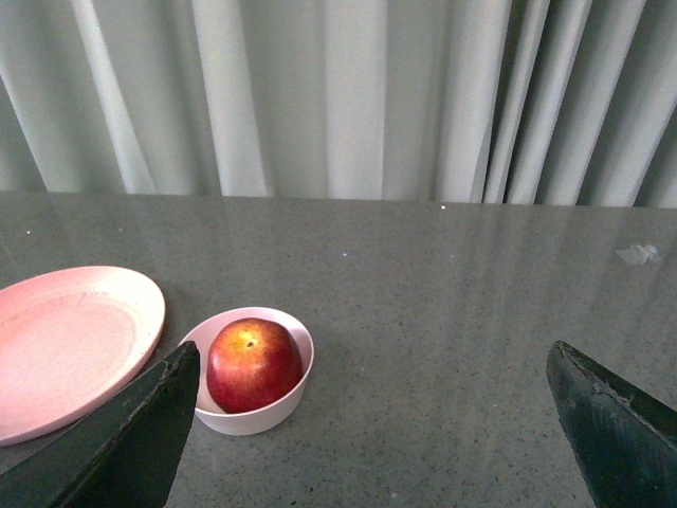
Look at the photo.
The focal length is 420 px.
The distance from the camera to the small white scrap located at (x=637, y=253) exceeds that to the apple located at (x=252, y=363) by 25.2 centimeters.
The scene depth at the spot at (x=510, y=429) is 35.3 centimeters.
Seen from the camera, the bowl located at (x=272, y=406) lies at a depth of 33.4 centimeters.
Comparing the plate located at (x=74, y=343) and the spot at (x=61, y=188), the more distant object is the spot at (x=61, y=188).
